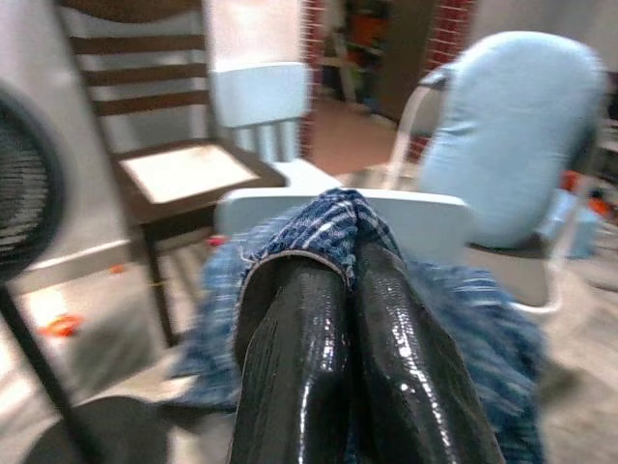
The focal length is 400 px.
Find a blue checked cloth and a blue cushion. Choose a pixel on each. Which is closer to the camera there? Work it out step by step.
Blue checked cloth: at (340, 221), depth ≈ 8.9 cm
Blue cushion: at (522, 101), depth ≈ 85.0 cm
Comparison: 8.9 < 85.0
Answer: blue checked cloth
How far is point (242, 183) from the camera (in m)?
1.003
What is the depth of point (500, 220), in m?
0.864
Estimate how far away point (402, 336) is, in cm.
6.0
